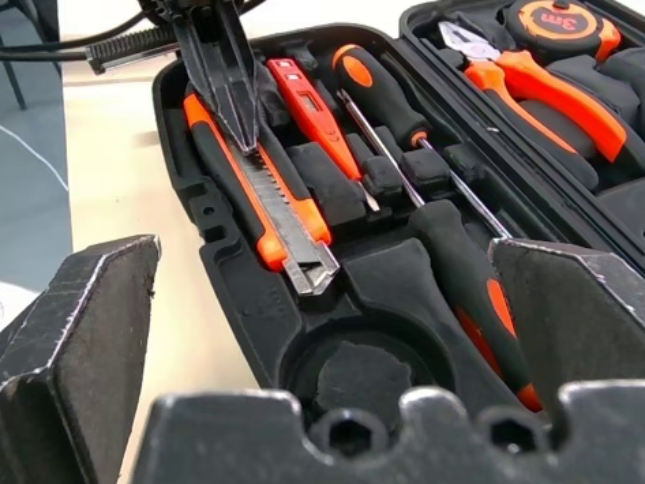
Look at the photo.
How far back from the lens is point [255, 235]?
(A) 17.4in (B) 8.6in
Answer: B
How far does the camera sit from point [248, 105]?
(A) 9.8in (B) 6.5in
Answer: A
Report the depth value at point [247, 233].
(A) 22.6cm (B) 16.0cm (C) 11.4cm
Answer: A
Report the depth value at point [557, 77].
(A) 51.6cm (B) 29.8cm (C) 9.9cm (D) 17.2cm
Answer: B
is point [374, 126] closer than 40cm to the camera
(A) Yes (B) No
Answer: A
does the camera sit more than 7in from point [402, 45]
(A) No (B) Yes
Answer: B
